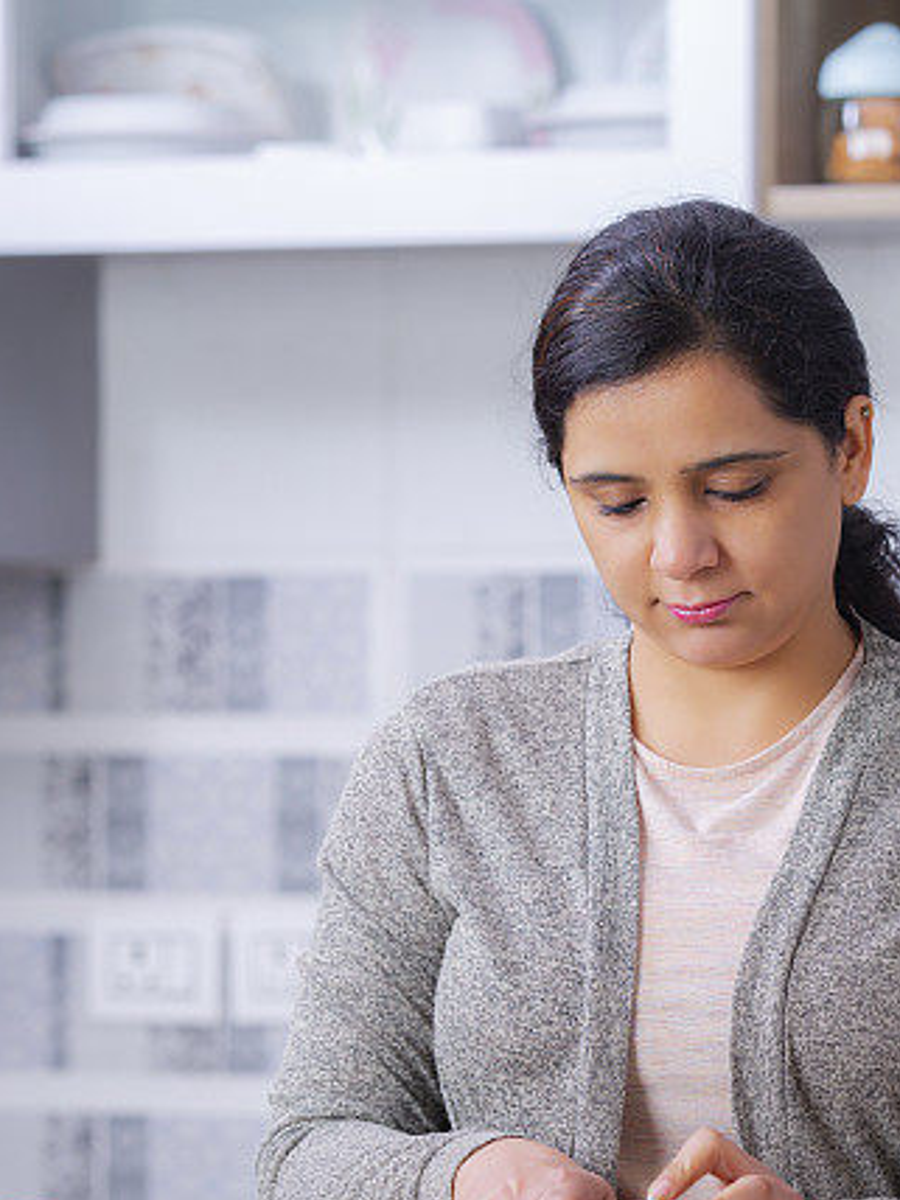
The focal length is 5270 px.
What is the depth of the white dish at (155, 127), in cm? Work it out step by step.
Edge pixels: (22, 139), (259, 135)
True size: about 17.8 cm
Size in pixels = sqrt((259 - 22)^2 + (139 - 135)^2) = 237 px
Depth = focal length * true size / size in pixels = 5270 * 17.8 / 237 = 395.8 cm
